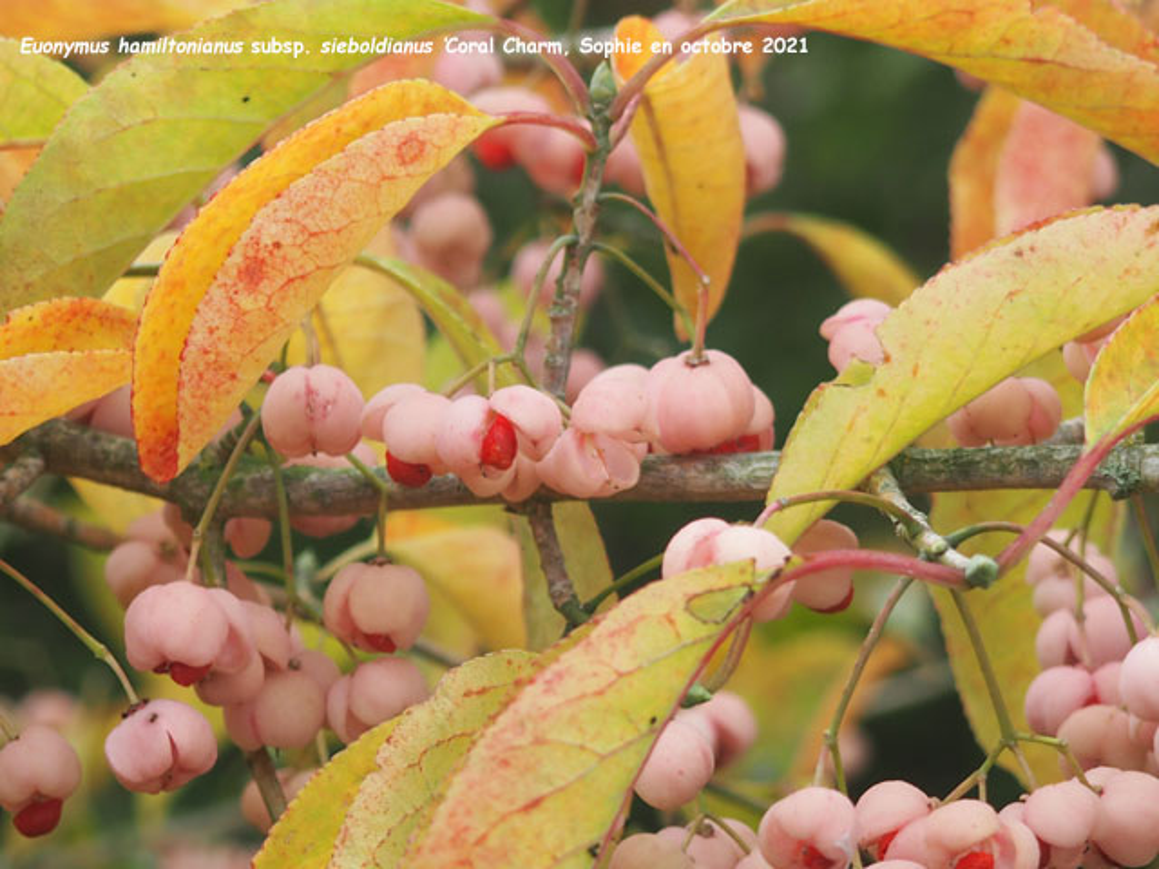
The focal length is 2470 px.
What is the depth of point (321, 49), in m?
0.270
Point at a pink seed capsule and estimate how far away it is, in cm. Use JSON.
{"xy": [160, 746], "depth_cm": 26.4}
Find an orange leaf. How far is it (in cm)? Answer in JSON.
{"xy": [277, 256], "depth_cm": 24.0}
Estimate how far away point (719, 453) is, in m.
0.273
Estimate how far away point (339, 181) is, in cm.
24.2
